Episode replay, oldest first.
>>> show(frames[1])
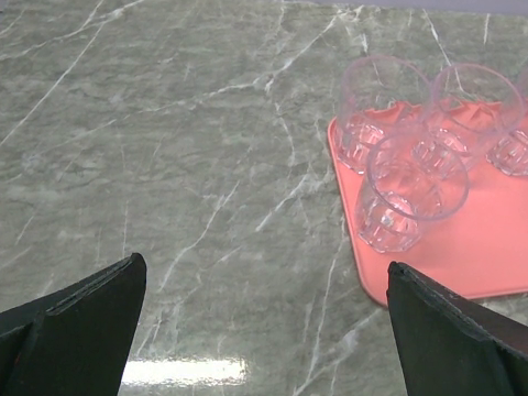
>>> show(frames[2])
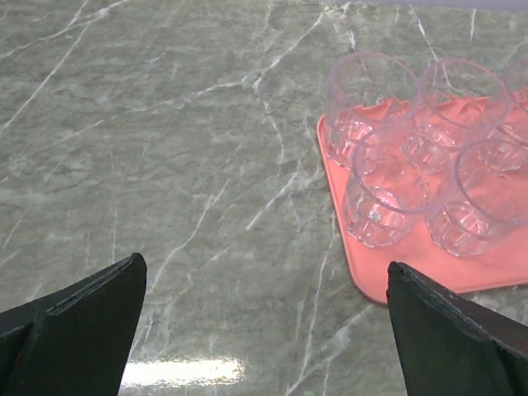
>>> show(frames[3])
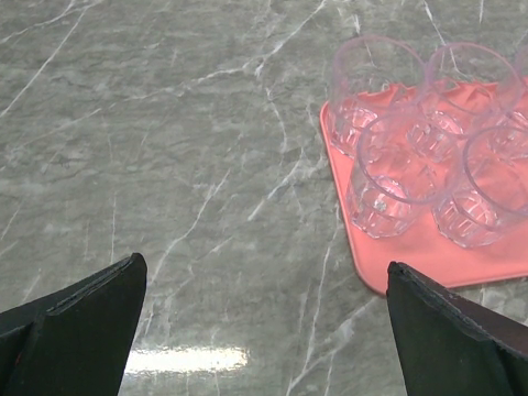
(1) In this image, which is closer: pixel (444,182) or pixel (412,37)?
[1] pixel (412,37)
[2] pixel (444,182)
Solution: 2
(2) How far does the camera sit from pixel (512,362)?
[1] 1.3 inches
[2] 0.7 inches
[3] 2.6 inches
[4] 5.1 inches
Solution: 3
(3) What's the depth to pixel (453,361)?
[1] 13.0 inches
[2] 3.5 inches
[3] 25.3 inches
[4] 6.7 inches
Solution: 2
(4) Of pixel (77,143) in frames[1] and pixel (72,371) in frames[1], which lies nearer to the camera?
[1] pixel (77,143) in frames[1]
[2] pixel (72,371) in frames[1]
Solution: 2
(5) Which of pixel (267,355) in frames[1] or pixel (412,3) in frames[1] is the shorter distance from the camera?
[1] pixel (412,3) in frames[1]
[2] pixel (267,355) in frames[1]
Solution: 2
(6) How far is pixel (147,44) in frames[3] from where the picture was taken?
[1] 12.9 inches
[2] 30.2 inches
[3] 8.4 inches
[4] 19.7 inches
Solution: 4
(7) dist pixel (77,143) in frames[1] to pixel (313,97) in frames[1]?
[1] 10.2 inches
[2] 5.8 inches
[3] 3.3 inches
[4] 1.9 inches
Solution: 1
